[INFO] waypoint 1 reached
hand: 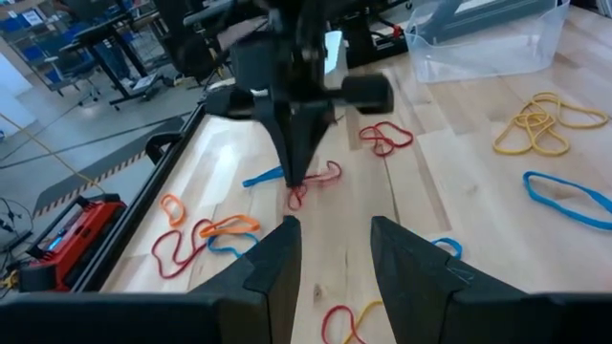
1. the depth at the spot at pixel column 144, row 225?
44.3 cm.
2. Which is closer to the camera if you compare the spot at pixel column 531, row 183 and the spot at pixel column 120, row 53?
The spot at pixel column 531, row 183.
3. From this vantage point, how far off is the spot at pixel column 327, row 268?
29.1 cm.
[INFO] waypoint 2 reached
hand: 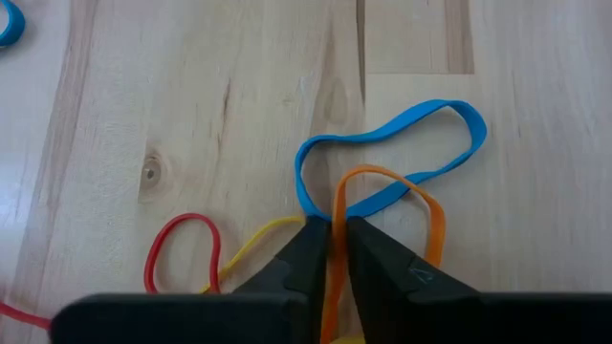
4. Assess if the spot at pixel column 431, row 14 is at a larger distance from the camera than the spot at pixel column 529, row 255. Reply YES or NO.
YES.
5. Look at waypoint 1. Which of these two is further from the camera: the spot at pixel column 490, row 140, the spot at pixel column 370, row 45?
The spot at pixel column 370, row 45.
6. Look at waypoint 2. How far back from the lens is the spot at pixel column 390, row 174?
11.4 cm.
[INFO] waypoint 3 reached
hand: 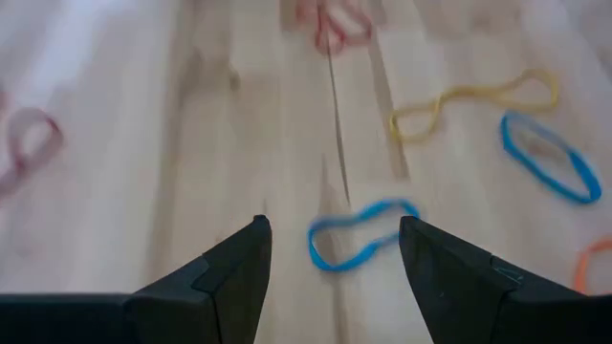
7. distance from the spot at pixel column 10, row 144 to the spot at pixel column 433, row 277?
30.7 cm.
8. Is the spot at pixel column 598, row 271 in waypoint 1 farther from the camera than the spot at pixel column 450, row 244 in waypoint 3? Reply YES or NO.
YES.
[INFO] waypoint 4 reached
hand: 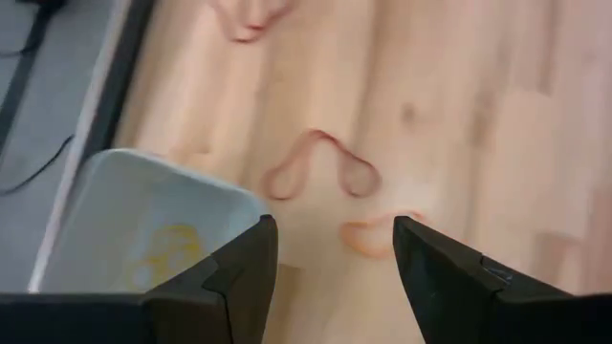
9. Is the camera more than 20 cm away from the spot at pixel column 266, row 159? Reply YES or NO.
YES.
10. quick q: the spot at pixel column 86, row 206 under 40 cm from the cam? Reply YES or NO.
YES.
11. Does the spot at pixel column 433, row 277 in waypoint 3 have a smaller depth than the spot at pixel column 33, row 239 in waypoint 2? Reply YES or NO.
YES.
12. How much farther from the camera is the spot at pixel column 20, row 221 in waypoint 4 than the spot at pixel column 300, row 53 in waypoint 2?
106.2 cm.
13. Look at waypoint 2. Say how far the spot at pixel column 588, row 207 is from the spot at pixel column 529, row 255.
2.8 cm.
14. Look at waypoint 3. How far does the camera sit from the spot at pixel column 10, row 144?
23.5 cm.
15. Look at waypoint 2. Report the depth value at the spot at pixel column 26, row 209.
12.2 cm.
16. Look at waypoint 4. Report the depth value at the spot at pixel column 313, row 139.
29.6 cm.
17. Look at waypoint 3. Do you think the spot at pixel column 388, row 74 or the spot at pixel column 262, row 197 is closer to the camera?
The spot at pixel column 262, row 197.
